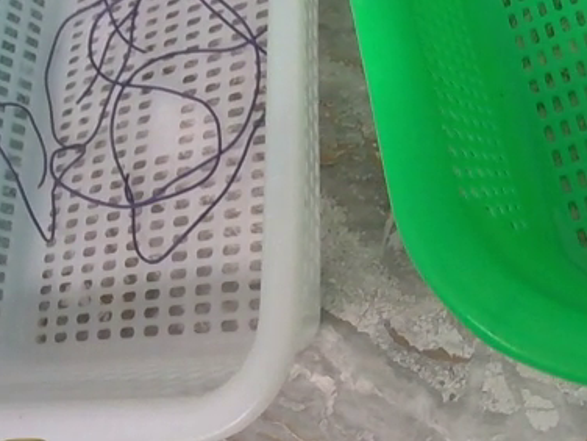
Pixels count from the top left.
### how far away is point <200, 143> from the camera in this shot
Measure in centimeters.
Approximately 33.5 cm

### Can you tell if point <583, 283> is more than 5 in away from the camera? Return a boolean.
True

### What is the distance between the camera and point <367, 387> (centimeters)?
Approximately 26.3 cm

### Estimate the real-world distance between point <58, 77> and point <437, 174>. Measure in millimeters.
Approximately 311 mm

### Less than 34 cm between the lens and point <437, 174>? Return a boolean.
True

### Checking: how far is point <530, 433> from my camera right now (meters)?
Approximately 0.230 m

